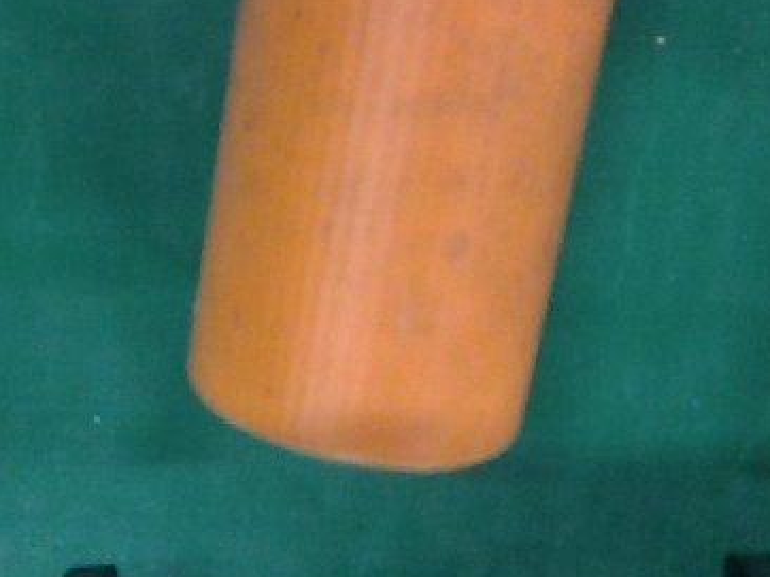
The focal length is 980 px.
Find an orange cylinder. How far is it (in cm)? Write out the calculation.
Position in the image: (411, 120)
Opposite edges: (232, 59), (583, 125)
Size in the image = sqrt((583 - 232)^2 + (125 - 59)^2) = 357 px
True size ≈ 4.6 cm
Depth = focal length * true size / size in the image = 980 * 4.6 / 357 = 12.6 cm
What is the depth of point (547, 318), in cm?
15.3
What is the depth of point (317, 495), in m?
0.158
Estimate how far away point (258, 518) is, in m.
0.158
